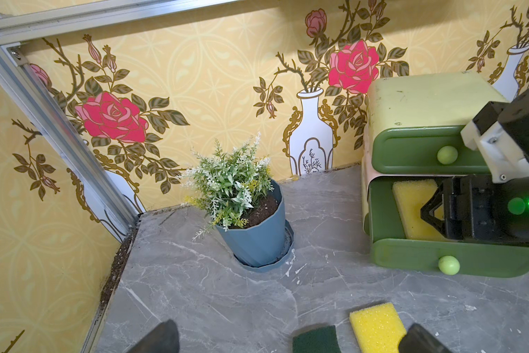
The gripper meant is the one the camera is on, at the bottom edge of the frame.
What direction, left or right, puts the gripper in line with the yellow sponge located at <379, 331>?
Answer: right
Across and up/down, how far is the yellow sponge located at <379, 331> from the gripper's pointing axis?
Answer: right by 13.8 cm, down by 22.2 cm
